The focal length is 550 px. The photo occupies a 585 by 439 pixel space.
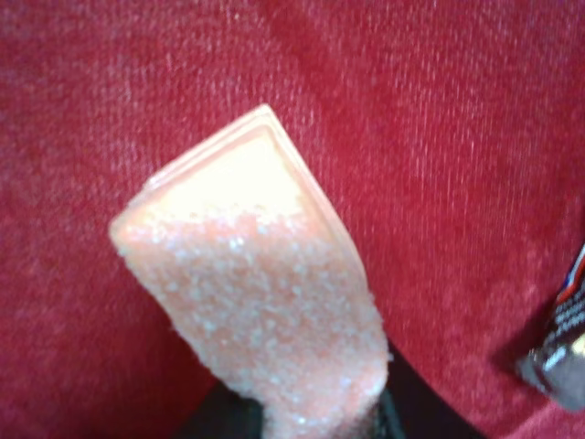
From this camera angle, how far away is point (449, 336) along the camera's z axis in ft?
0.690

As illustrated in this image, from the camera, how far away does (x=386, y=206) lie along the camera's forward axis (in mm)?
193

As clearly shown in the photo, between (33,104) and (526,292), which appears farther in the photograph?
(526,292)

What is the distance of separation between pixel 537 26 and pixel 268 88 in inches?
3.42

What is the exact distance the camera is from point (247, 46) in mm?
174

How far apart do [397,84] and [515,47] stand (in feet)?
0.126

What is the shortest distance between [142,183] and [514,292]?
139mm

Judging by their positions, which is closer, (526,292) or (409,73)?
(409,73)

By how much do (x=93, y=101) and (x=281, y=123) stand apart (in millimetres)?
61

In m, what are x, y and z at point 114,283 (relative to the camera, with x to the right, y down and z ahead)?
(-0.063, 0.022, 0.198)

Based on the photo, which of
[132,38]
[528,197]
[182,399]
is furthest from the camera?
[182,399]

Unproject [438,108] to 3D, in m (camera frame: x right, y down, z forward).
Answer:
(0.049, -0.038, 0.183)

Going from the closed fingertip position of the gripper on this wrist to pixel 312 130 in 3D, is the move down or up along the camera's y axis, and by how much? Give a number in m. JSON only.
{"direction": "up", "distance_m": 0.061}

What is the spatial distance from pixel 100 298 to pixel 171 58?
89mm

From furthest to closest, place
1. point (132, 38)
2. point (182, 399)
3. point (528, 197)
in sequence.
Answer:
1. point (182, 399)
2. point (528, 197)
3. point (132, 38)

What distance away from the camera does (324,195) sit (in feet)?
0.619

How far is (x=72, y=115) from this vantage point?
0.586ft

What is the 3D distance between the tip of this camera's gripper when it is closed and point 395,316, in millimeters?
94

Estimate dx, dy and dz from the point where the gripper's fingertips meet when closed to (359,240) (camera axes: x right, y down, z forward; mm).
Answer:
(20, -24, 77)

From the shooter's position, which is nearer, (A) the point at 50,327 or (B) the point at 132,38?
(B) the point at 132,38

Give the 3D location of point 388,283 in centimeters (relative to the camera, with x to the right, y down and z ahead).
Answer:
(3.6, 2.2, 20.3)

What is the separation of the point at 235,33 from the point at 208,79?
1.6cm

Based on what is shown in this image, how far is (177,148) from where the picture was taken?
0.601 ft

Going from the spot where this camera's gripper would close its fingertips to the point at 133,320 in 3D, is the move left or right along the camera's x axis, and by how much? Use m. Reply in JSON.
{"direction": "left", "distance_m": 0.062}

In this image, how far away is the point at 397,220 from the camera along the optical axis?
19.5 centimetres

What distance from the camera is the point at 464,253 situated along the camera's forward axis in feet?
0.655

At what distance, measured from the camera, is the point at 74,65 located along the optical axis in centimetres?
17.4
